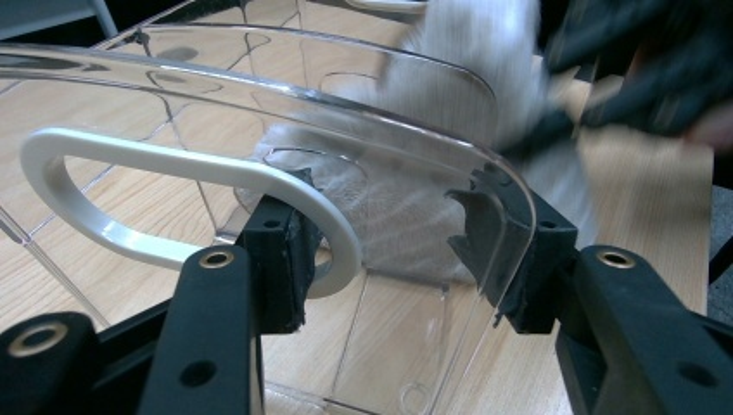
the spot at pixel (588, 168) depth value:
284 millimetres.
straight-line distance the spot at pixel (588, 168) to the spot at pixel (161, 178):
318 millimetres.
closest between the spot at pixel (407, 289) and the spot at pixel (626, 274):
The spot at pixel (626, 274).
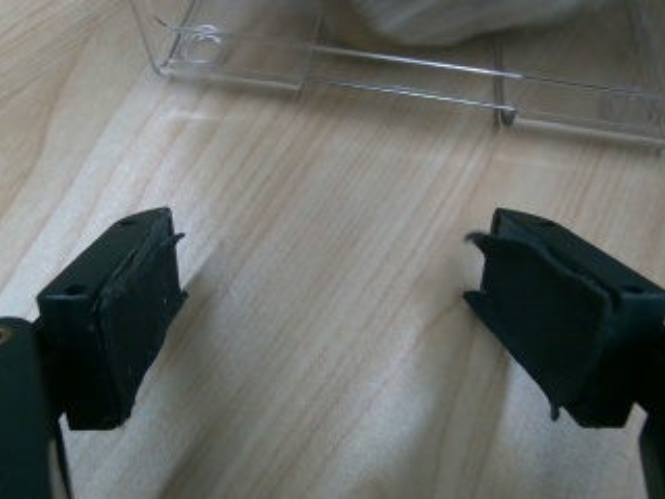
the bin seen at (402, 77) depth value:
137 millimetres.
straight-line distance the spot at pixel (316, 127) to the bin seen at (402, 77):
32 millimetres.
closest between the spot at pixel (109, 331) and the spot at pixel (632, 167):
The spot at pixel (109, 331).
